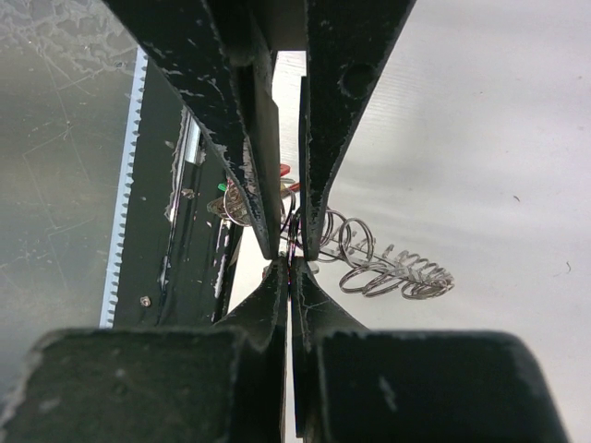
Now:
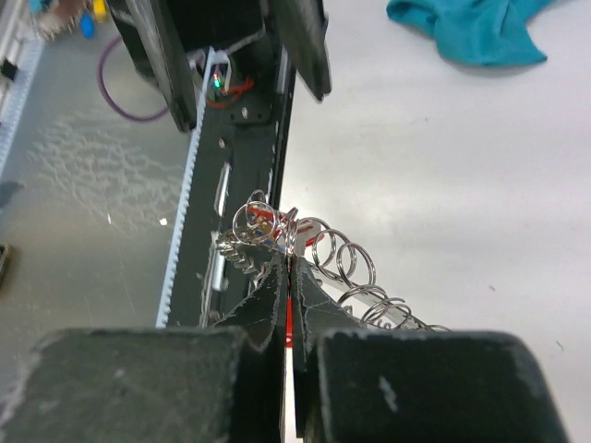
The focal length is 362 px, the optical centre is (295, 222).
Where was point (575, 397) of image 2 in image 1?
[564, 314]
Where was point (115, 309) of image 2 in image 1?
[65, 174]
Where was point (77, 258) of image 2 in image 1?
[3, 102]
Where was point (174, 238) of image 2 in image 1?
[134, 90]
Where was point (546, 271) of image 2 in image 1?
[583, 187]
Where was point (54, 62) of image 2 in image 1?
out of view
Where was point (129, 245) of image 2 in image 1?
[74, 93]
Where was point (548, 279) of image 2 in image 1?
[582, 195]
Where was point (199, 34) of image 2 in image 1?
moved
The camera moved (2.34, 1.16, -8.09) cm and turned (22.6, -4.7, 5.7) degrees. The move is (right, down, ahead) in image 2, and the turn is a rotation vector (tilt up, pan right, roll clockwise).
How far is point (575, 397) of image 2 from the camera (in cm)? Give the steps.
In image 1: (564, 314)
Lens distortion: small
Without the rotation = (564, 314) rotated by (-22.6, 4.7, -5.7) degrees = (694, 469)
Disparity in x = 694 - 575 = 119 px
Pixels from centre = 694 - 295 = 399 px
Depth = (focal length * move right - pixels from centre * move ahead) / disparity = (362 * 2.34 - 399 * (-8.09)) / 119 = (847.08 - (-3227.91)) / 119 = 4074.99 / 119 = 34.2 cm
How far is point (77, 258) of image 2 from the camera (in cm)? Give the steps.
In image 1: (3, 102)
Lens distortion: small
Without the rotation = (3, 102) rotated by (-22.6, 4.7, -5.7) degrees = (55, 277)
Disparity in x = 55 - 77 = -22 px
Pixels from centre = 55 - 295 = -240 px
Depth = (focal length * move right - pixels from centre * move ahead) / disparity = (362 * 2.34 - (-240) * (-8.09)) / (-22) = (847.08 - 1941.6) / (-22) = -1094.52 / (-22) = 49.8 cm
